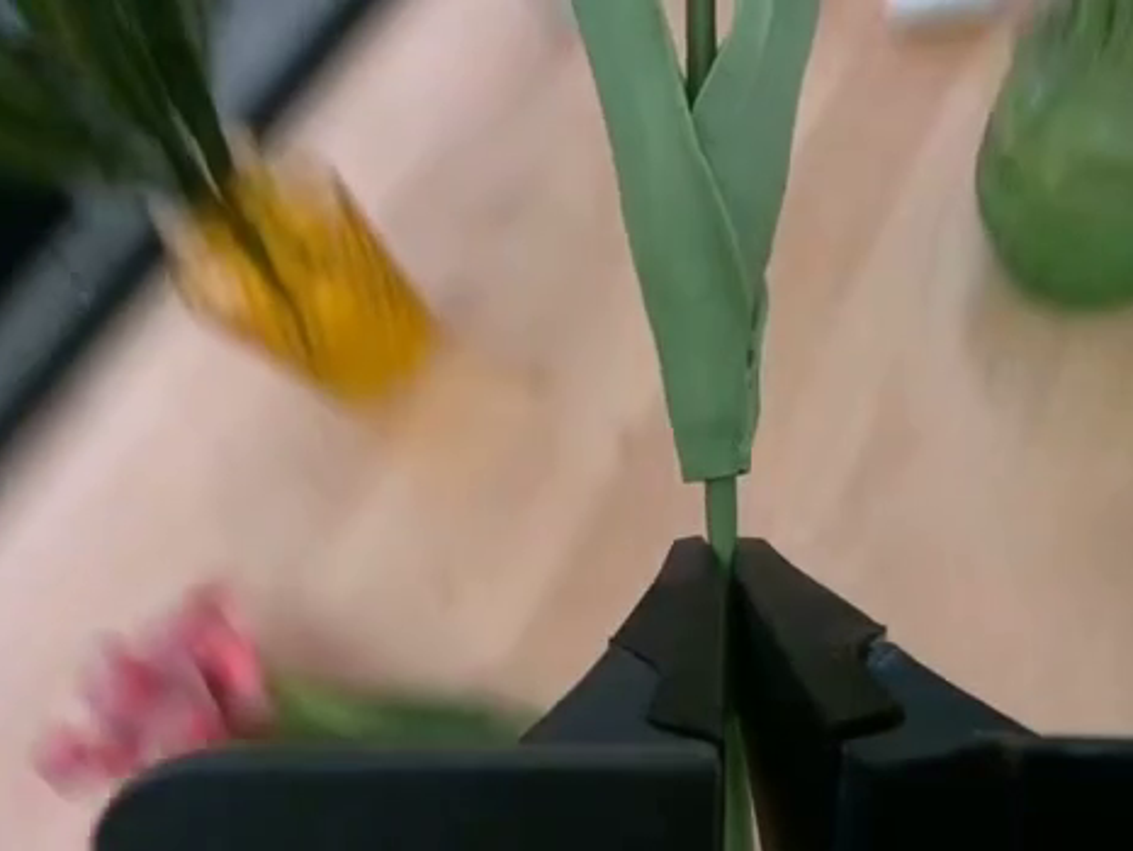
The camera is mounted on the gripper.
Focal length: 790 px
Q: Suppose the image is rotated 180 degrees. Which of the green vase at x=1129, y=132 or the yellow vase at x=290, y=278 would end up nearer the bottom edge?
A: The green vase
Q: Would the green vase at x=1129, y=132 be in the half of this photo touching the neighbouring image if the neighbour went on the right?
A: Yes
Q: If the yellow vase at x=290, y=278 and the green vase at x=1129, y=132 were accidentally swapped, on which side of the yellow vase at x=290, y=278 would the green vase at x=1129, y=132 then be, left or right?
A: Left
